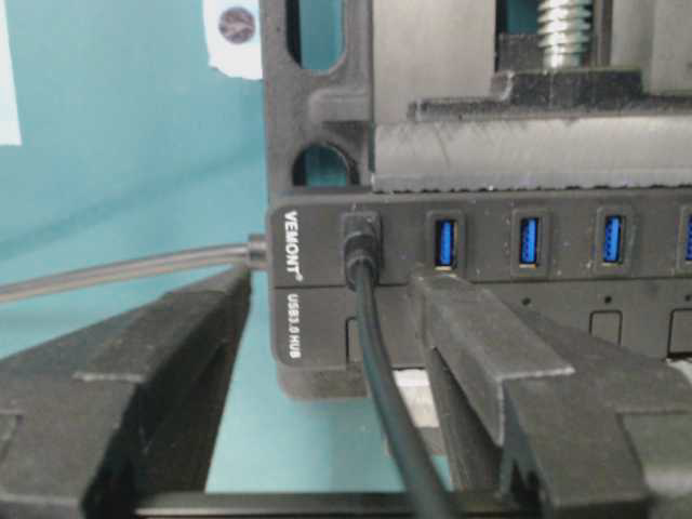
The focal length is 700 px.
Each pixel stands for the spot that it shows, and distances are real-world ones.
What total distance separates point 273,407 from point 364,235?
0.323 feet

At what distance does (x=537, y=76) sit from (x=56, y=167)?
0.149 m

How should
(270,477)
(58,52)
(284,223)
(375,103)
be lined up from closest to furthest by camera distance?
(284,223)
(375,103)
(58,52)
(270,477)

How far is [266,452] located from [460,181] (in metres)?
0.126

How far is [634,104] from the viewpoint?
172 mm

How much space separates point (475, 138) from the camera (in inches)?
6.66

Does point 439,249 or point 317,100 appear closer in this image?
point 439,249

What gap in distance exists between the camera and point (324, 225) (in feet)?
0.563

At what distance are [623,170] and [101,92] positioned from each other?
0.154 metres

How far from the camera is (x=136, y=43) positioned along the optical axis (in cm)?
21.5

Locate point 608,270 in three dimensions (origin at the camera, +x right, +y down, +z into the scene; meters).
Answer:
(0.066, 0.001, 0.174)

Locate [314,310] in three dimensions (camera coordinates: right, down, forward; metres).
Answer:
(-0.007, 0.011, 0.176)

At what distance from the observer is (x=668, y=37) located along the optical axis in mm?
189

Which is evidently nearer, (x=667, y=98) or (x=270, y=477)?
(x=667, y=98)

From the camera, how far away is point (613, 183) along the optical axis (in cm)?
17.2

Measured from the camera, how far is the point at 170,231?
228 mm

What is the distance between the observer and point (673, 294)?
0.582 feet

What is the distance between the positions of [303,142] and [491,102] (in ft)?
0.205

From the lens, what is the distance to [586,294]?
0.177 meters

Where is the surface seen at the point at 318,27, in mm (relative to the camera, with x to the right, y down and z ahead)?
(-7, -73, 215)

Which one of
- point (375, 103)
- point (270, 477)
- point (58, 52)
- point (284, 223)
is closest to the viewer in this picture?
point (284, 223)

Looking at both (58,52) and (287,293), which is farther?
(58,52)

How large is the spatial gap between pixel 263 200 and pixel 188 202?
2.4 cm
